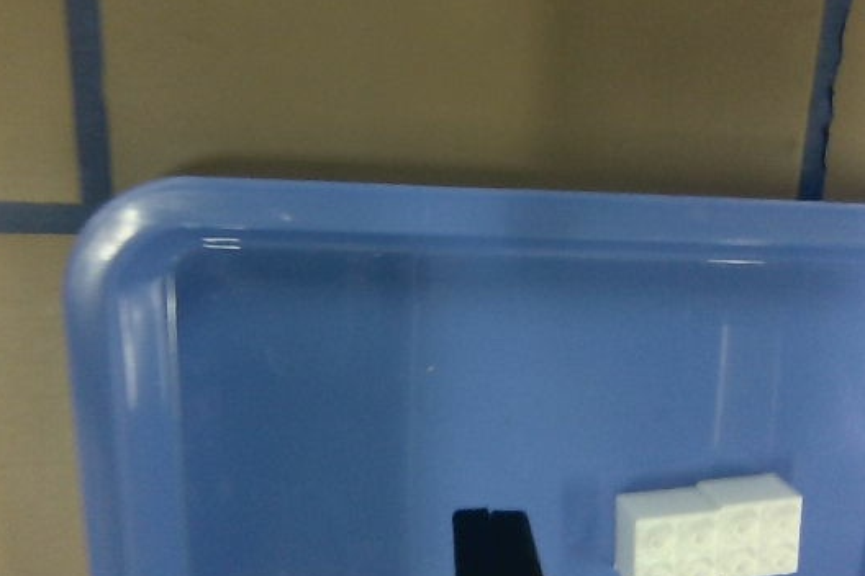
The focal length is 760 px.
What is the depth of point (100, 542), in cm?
23.4
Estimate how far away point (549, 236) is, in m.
0.232
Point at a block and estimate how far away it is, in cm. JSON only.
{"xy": [664, 526], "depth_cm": 27.3}
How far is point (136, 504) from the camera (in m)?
0.241
